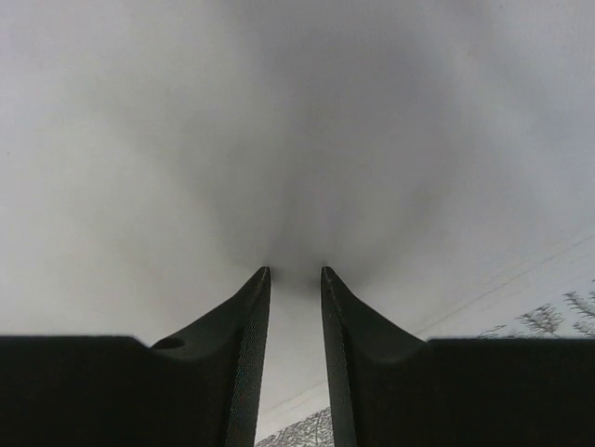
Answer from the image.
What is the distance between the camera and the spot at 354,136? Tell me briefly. Somewhere near 12.0 cm.
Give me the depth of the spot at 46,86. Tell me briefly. Roughly 11.8 cm from the viewpoint.
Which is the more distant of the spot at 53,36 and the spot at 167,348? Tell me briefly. Farther: the spot at 53,36
